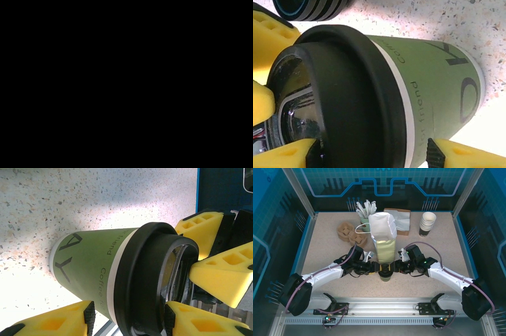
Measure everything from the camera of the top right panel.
fingertips to the lid at x=350, y=113: Left 1 centimetre; up 2 centimetres; back 0 centimetres
